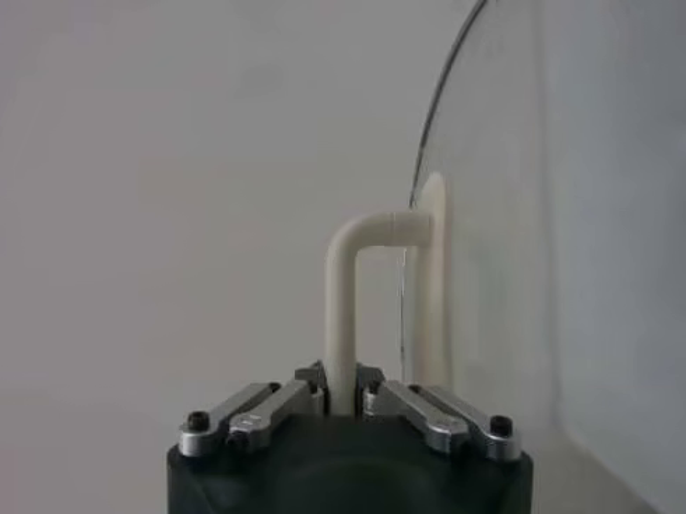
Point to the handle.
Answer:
(349, 302)

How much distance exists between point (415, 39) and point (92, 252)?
1.619 feet

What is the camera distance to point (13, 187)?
1.883 ft

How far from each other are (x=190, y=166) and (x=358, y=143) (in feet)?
0.709

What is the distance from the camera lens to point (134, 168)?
1.893ft

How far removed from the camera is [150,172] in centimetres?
57.7

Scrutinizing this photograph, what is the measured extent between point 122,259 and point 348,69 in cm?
37.8

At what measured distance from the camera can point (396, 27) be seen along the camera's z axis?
583 mm

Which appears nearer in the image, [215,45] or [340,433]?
[340,433]

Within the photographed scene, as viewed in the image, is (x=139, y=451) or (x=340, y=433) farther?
(x=139, y=451)

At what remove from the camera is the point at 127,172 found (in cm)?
57.7

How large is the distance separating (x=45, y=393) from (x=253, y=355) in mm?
278

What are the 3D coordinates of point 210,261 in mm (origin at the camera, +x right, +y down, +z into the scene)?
(-170, 6, 581)

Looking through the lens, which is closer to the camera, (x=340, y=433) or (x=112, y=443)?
(x=340, y=433)

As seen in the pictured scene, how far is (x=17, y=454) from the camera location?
574 mm

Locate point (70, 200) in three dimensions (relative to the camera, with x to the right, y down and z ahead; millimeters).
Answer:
(-353, -73, 575)

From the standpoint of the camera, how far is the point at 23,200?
573 millimetres

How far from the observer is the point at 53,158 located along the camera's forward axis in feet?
1.887
